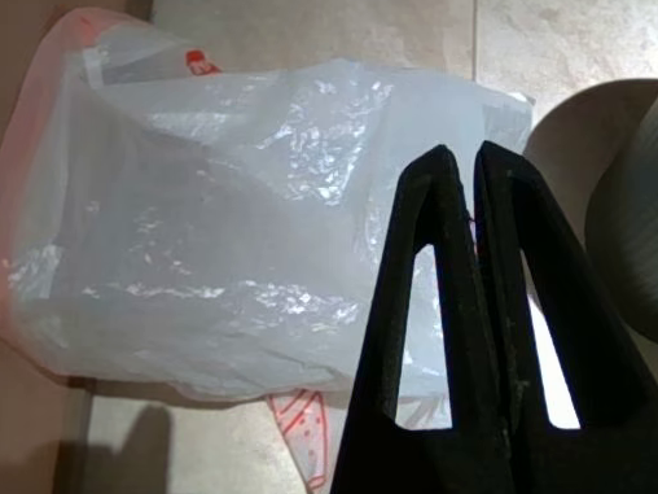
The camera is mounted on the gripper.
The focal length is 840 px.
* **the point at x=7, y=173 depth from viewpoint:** 458 mm
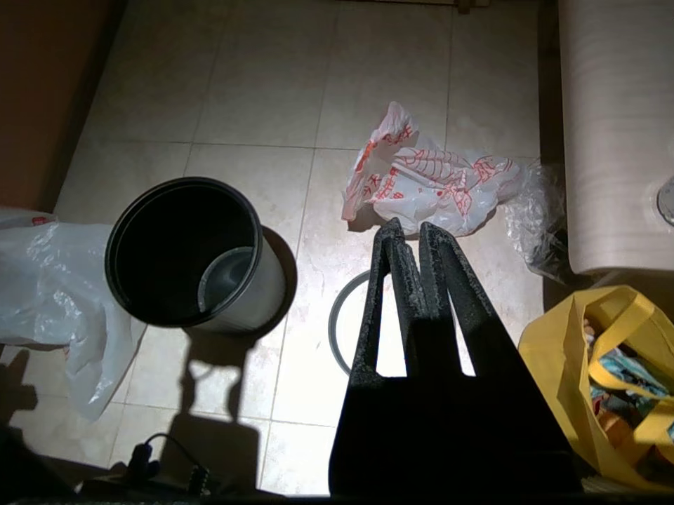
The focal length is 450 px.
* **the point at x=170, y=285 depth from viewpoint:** 906 mm
